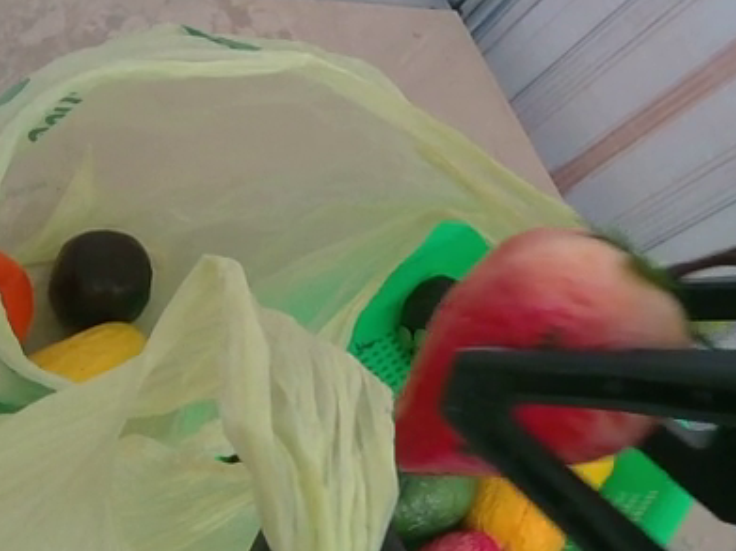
Query: I need the width of the dark round fruit @ (100, 283). Reply in plain English.
Result: 5.8 centimetres, roughly.
Query: Okay, the yellow fruit @ (505, 514) versus the dark round fruit @ (100, 283): which one's closer to the camera? Reply in plain English.
Result: The dark round fruit is closest.
